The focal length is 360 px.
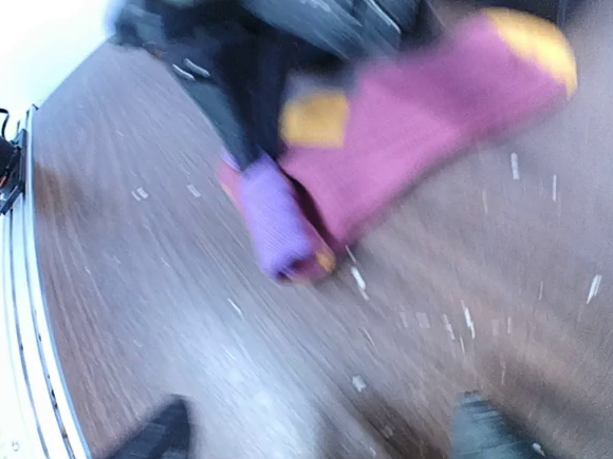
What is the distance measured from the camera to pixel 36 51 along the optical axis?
0.474 m

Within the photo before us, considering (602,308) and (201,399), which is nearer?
(602,308)

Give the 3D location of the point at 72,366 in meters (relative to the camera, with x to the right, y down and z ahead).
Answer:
(-0.155, 0.091, 0.191)

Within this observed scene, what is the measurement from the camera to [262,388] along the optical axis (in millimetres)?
145

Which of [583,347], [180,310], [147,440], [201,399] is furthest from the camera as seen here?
[180,310]

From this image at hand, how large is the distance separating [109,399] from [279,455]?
0.110 m

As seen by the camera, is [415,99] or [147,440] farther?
[415,99]

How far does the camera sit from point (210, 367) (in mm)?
158

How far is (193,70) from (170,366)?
145 millimetres

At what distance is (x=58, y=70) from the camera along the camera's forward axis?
525 millimetres

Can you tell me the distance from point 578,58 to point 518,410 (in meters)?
0.206

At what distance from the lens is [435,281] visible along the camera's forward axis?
14.0 cm

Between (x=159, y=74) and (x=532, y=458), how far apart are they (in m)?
0.395

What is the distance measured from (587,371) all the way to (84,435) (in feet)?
0.853

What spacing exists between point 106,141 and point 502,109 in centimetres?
32.6

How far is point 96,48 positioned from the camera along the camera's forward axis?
1.662 feet

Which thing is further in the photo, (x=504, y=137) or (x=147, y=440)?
(x=504, y=137)

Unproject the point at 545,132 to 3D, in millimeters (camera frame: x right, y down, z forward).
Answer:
(122, -50, 150)

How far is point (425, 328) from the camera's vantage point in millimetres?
133

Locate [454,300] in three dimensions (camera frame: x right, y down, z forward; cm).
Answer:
(6.0, 2.9, 13.4)

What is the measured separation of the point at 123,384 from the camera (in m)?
0.171

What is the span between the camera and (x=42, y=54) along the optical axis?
48.6 centimetres

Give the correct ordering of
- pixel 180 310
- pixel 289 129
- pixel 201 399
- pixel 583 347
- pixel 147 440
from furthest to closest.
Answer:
pixel 289 129 → pixel 180 310 → pixel 201 399 → pixel 583 347 → pixel 147 440
